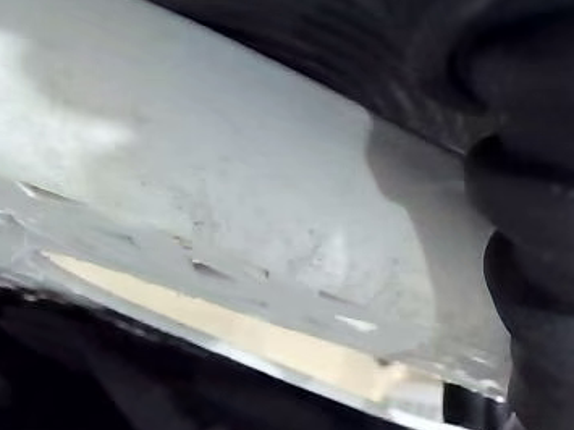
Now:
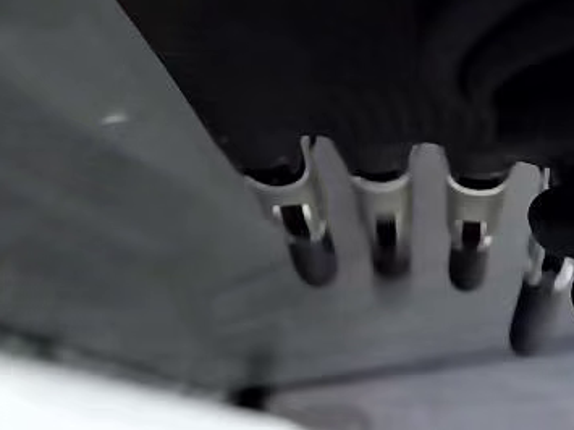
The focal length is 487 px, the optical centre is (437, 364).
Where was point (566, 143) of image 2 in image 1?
on the gripper
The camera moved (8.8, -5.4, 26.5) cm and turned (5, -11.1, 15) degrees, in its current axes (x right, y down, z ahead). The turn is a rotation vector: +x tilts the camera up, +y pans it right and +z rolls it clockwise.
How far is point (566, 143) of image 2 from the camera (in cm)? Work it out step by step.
In image 1: it moves with the camera, so can't triangulate
Depth ≈ 5.8 cm
